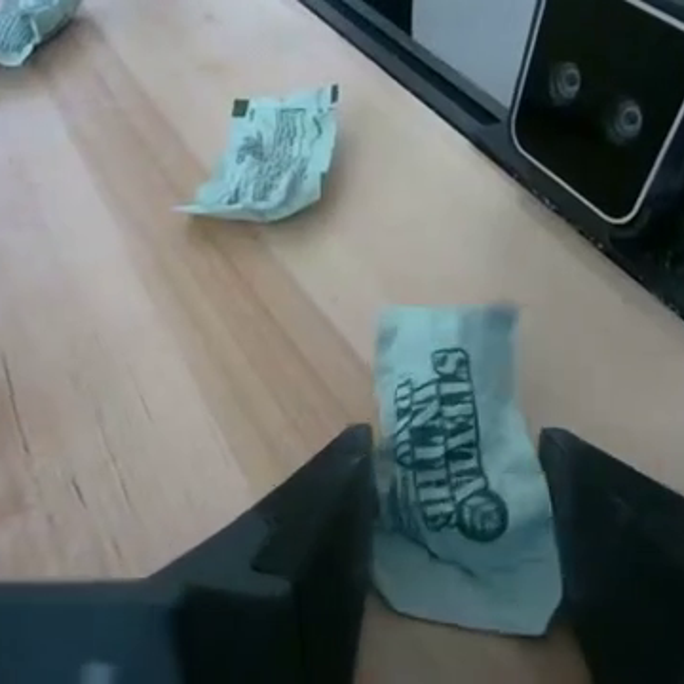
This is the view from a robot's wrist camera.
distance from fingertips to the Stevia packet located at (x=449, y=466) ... 0.5 in
